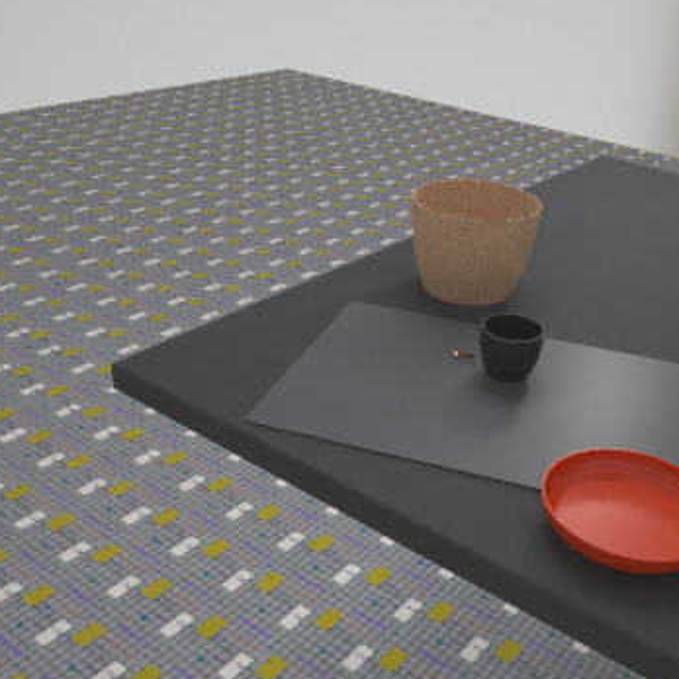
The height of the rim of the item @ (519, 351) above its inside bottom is 4cm.
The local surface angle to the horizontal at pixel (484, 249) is 84 deg.
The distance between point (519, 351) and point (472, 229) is 16cm.
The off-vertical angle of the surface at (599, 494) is 90 deg.
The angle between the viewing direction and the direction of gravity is 62 deg.
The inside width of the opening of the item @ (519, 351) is 5cm.
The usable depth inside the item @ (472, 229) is 9cm.
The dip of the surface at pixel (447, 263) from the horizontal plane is 79 deg.
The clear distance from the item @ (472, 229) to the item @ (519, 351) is 10cm.
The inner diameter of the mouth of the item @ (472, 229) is 13cm.
